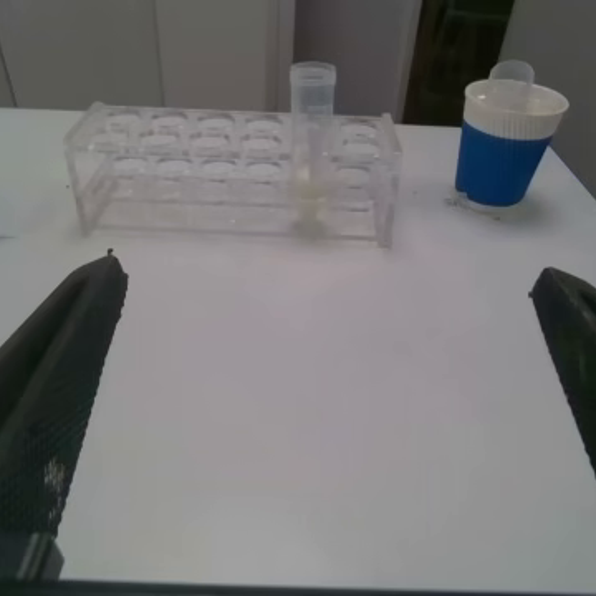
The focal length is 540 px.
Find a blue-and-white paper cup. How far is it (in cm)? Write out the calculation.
Location: (514, 108)
Edge pixels: (504, 205), (518, 82)
Size in pixels = √((518 - 504)² + (205 - 82)²) = 124 px
Actual size ≈ 9.7 cm
Depth = focal length × actual size / size in pixels = 540 × 9.7 / 124 = 42.2 cm
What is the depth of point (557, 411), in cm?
29.5
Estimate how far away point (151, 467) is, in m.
0.263
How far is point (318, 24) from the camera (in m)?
1.175
